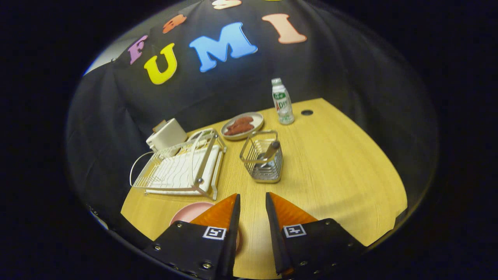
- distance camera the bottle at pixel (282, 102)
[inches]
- 16.1 inches
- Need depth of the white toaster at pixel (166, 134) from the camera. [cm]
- 54.4 centimetres
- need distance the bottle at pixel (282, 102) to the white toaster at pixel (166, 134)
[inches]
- 22.5 inches
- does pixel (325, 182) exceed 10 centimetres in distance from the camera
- yes
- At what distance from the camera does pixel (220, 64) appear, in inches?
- 20.7 inches
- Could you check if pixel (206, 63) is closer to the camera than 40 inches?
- yes
